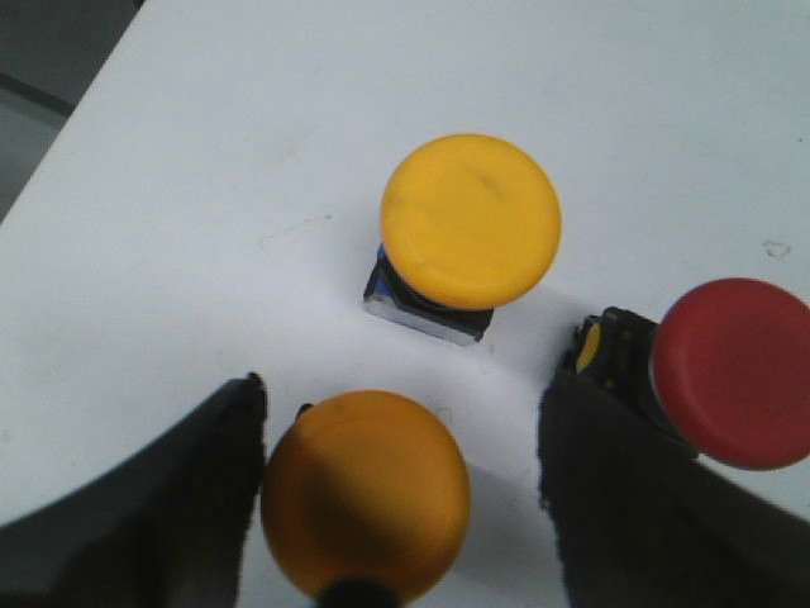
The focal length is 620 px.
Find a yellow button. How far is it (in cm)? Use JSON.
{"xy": [368, 495], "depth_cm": 11.1}
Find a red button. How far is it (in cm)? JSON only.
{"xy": [734, 373], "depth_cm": 12.4}
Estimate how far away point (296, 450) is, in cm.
11.3
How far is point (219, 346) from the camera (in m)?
0.19
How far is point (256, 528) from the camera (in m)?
0.18
